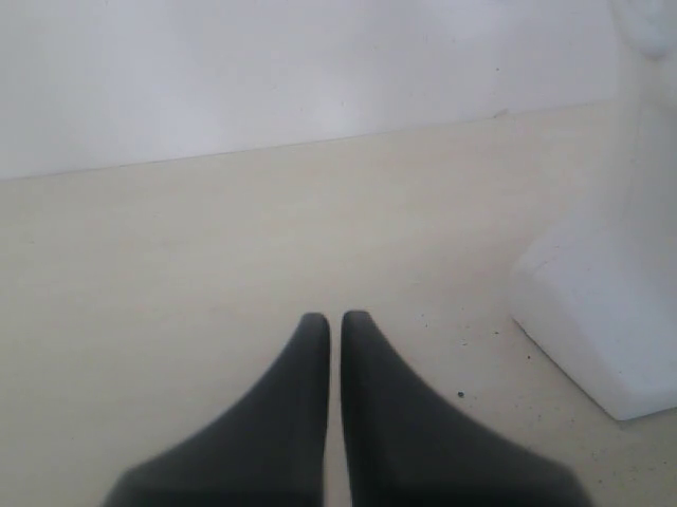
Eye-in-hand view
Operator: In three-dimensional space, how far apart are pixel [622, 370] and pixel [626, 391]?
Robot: 1.2 cm.
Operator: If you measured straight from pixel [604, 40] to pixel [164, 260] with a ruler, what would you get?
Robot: 65.4 cm.
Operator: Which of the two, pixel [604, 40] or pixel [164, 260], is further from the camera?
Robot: Pixel [604, 40].
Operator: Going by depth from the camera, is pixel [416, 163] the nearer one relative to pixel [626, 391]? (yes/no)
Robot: No.
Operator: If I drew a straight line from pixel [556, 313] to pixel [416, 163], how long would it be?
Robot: 36.1 cm.
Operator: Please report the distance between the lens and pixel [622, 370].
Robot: 31.9 cm.
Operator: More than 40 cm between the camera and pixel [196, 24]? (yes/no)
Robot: Yes.
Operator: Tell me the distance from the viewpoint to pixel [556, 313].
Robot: 35.3 cm.
